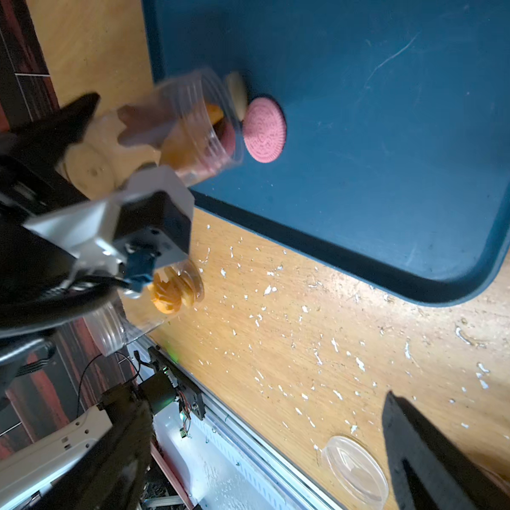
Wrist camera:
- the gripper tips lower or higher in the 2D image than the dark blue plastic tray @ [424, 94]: lower
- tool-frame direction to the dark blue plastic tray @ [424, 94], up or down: up
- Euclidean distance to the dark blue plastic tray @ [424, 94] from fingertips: 6.1 in
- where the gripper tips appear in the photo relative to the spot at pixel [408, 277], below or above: below
